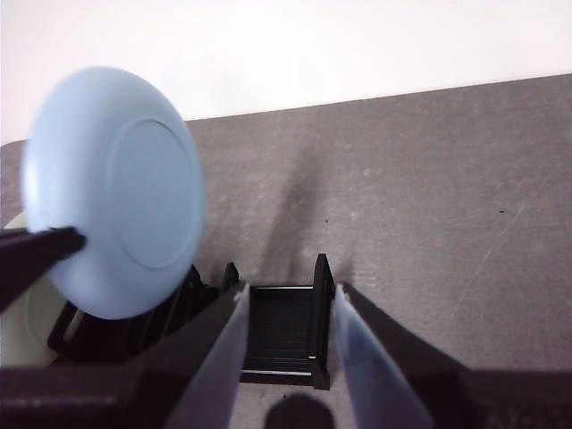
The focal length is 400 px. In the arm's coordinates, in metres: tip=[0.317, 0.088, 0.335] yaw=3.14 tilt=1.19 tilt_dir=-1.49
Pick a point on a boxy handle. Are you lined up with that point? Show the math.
Boxy handle: at (281, 331)
Going straight down, the gripper lands: below the image
Gap right in the image ≈ -0.069 m
Gap up in the image ≈ 0.165 m
Image right, in the arm's axes = (cos(yaw), sin(yaw)) = (cos(3.14), sin(3.14)) = (-1.000, 0.002)
Image up, in the arm's axes = (-sin(yaw), cos(yaw)) = (-0.002, -1.000)
Move = gap right × image right + gap up × image up = -0.069 × (-1.000, 0.002) + 0.165 × (-0.002, -1.000) = (0.069, -0.165) m
New position = tip + move = (0.317, 0.088) + (0.069, -0.165) = (0.386, -0.077) m
Length of the move = √(0.069² + (-0.165)²) = 0.179 m
Lined up (within 0.02 m)? 0.179 ≥ 0.02, so no
